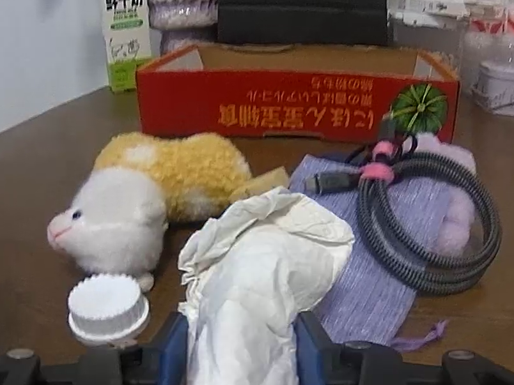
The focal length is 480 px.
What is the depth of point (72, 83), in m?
0.964
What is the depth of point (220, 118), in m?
0.482
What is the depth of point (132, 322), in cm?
21.9
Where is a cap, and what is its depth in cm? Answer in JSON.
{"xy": [110, 308], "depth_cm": 21.7}
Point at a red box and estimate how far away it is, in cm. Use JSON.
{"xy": [330, 92], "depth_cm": 44.6}
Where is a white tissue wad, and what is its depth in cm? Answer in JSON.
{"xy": [263, 262], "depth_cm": 14.5}
